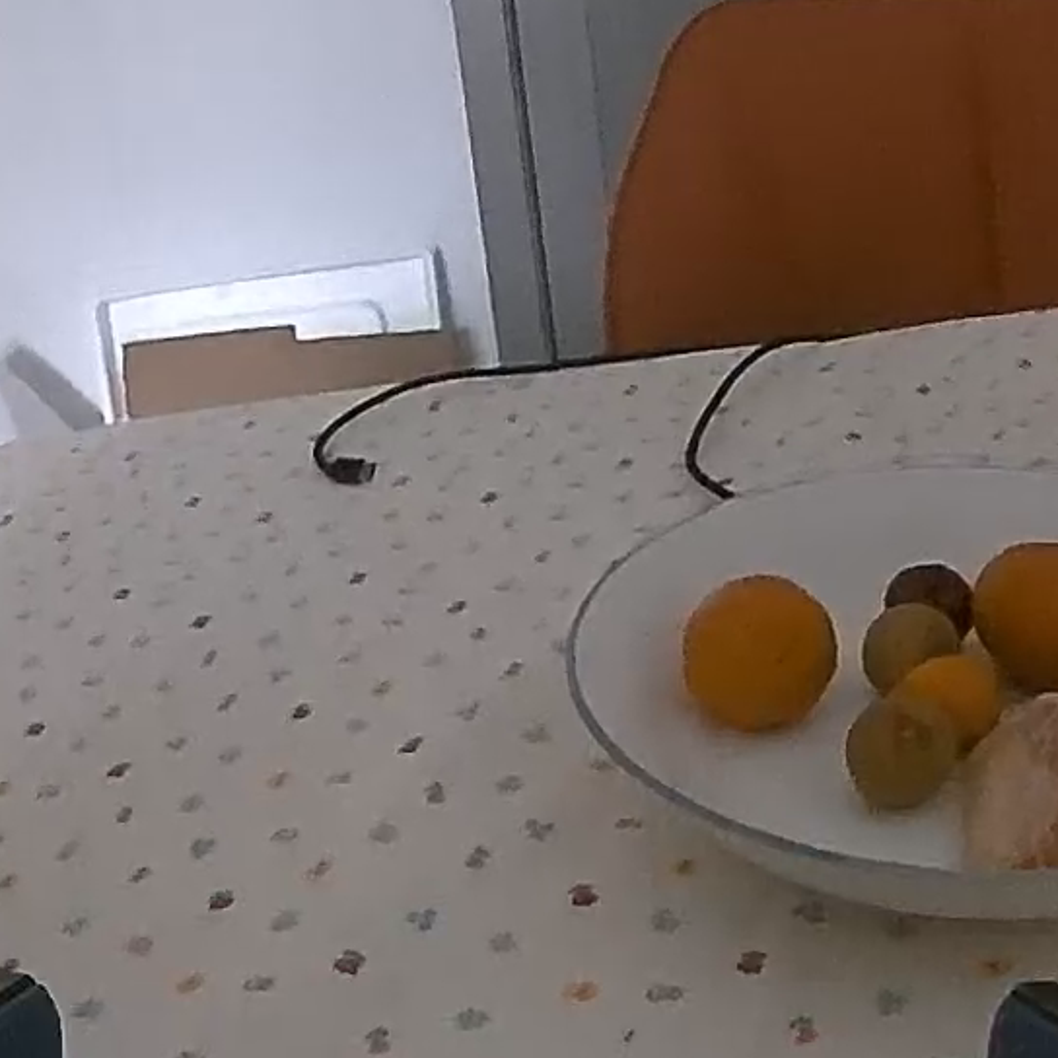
(1) To push the white bowl at pixel (815, 528) off the farther of the photo's left and right edges, which side of it do I poke, right or left?
Solution: Right.
(2) Would a gripper starting at the right edge of the image have less or more risk of hitting the white bowl at pixel (815, 528) than one at the left edge?
Solution: More.
